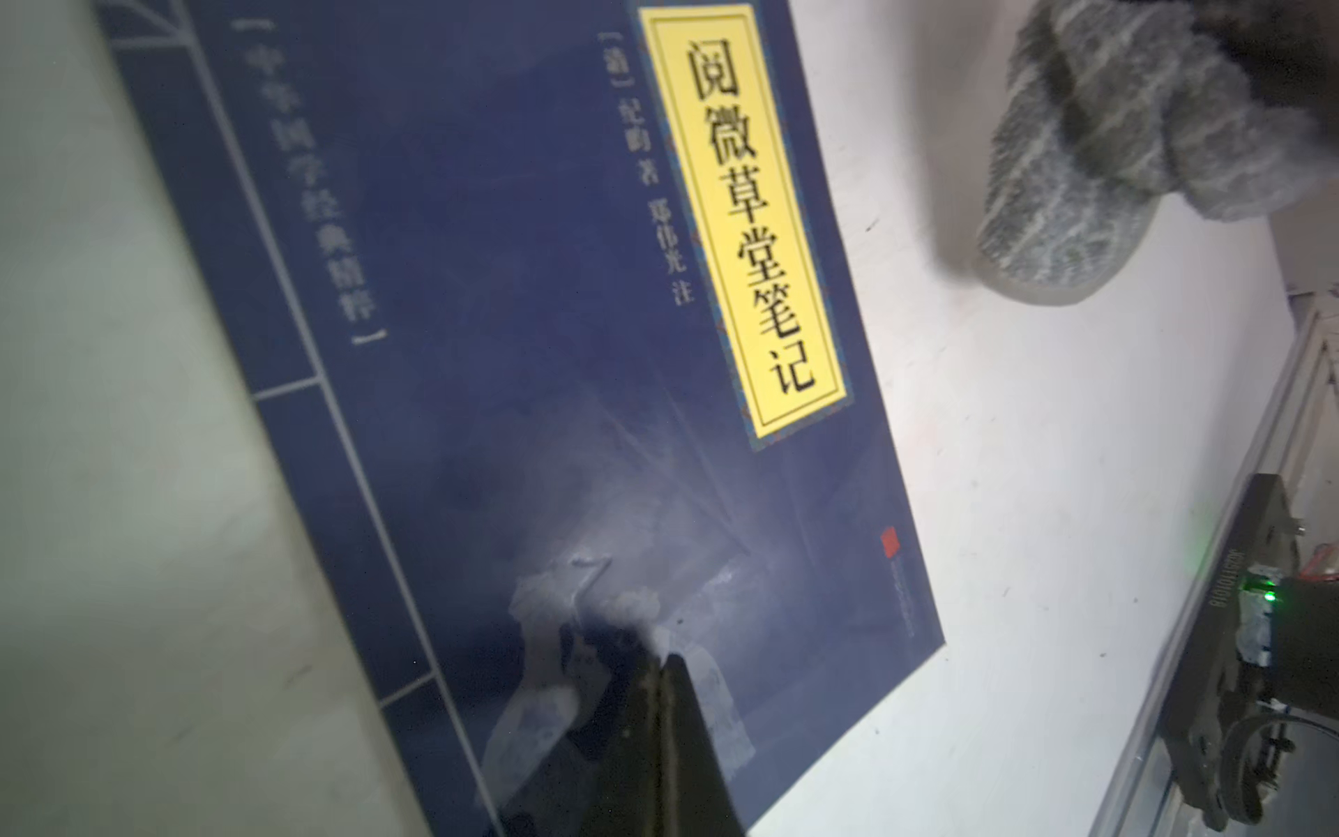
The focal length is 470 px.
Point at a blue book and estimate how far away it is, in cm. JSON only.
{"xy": [504, 207], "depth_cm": 8.8}
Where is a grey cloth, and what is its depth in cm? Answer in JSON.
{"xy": [1164, 97], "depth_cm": 11.5}
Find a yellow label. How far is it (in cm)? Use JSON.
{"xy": [704, 42], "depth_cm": 11.3}
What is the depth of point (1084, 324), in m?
0.20
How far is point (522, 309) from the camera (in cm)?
9.0
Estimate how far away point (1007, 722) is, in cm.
17.0
